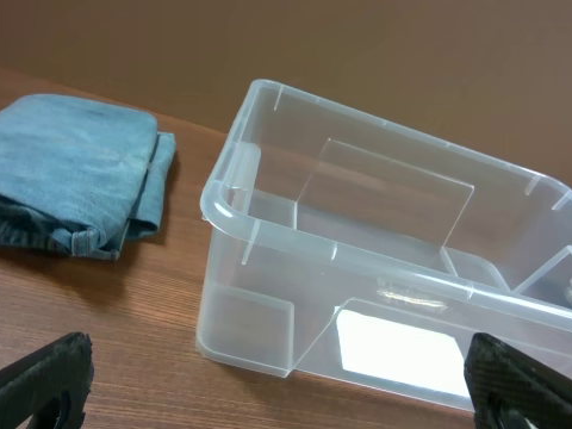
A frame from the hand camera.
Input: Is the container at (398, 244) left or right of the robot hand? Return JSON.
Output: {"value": "right"}
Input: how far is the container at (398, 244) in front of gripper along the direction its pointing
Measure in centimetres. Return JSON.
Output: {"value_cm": 34.8}
